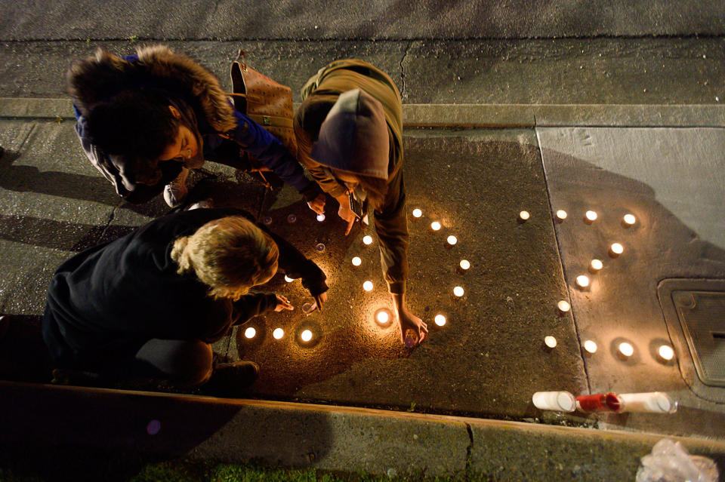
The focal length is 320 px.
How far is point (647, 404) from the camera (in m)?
1.88
